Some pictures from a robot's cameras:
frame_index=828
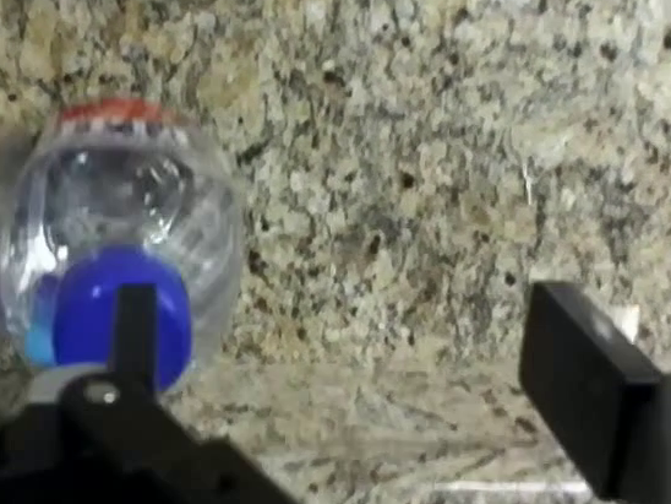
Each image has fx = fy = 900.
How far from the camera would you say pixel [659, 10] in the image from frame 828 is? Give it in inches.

15.2 in.

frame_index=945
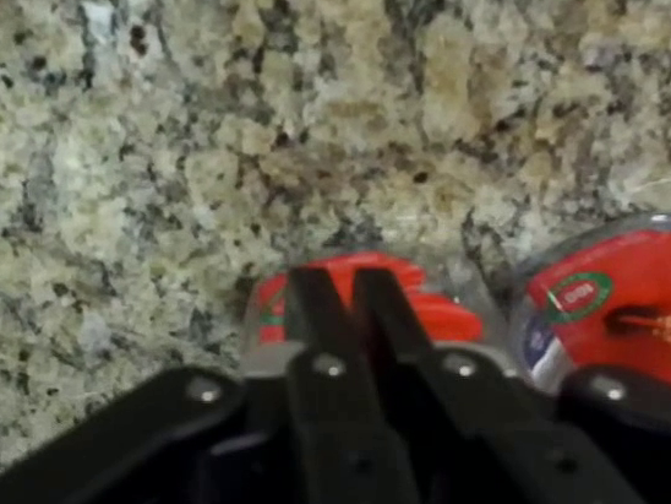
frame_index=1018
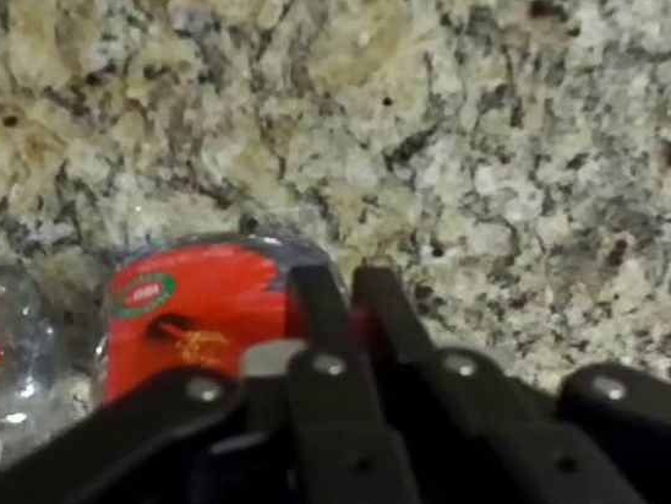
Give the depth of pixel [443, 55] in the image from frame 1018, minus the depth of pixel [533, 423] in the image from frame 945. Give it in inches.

4.0 in.

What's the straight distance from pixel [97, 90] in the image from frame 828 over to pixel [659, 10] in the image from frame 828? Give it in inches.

8.9 in.

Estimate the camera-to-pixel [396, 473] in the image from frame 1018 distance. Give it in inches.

3.9 in.

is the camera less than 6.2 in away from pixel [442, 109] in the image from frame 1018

No.

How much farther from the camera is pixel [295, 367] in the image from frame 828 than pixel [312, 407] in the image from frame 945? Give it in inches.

10.6 in.

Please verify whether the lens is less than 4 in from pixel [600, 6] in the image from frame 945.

No.

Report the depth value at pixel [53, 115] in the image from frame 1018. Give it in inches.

8.1 in.

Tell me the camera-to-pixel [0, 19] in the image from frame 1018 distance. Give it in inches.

7.6 in.

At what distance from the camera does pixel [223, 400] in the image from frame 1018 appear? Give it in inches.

4.8 in.

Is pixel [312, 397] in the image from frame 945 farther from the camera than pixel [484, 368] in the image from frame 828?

No.

